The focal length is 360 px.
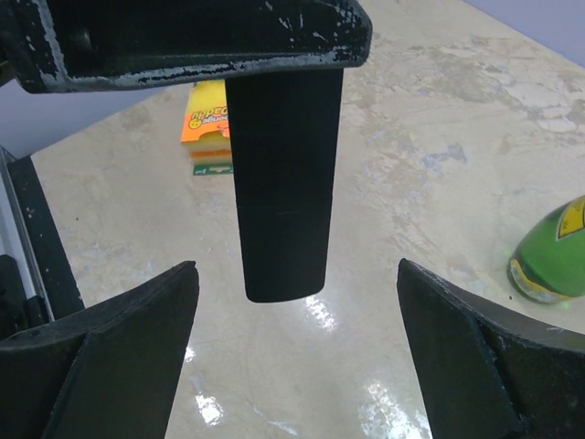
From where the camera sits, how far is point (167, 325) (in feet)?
0.377

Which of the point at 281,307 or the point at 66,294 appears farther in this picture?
the point at 66,294

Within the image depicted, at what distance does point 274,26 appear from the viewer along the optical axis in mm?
91

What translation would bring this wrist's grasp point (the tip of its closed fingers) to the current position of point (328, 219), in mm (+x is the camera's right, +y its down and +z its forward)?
(13, -20, 1)

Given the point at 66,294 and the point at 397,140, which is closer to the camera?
the point at 66,294

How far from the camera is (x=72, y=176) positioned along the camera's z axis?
47.0 cm

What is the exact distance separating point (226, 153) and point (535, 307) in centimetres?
37.0

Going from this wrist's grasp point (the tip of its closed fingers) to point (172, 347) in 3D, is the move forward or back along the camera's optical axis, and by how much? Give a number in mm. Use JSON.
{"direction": "back", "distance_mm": 31}

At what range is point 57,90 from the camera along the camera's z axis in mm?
75

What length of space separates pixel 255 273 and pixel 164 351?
0.051 meters

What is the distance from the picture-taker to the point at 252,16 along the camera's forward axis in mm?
89

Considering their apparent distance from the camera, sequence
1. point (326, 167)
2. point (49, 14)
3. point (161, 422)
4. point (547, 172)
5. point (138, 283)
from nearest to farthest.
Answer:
point (49, 14) < point (161, 422) < point (326, 167) < point (138, 283) < point (547, 172)

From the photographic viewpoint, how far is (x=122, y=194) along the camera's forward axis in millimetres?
449

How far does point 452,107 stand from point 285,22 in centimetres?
44.8

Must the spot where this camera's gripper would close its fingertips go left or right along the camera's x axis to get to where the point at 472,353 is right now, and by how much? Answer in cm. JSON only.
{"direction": "right", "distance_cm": 4.2}

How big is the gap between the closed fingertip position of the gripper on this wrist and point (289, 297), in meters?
0.020

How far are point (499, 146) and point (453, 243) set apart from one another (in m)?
0.152

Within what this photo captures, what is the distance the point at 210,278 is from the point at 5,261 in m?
0.240

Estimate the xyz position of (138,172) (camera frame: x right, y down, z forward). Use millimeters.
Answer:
(-209, -68, 464)

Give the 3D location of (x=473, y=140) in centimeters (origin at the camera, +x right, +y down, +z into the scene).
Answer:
(21.6, -10.5, 44.5)

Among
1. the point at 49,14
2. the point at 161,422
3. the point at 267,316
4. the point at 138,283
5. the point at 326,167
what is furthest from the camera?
the point at 138,283

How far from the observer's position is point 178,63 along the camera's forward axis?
0.087 m

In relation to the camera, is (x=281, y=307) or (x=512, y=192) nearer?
(x=281, y=307)

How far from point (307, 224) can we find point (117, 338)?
3.20 inches

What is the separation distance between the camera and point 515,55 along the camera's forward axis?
51.5 cm

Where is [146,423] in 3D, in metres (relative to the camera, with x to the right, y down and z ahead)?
(-0.043, 0.056, 0.100)

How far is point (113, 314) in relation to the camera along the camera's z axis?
89 mm
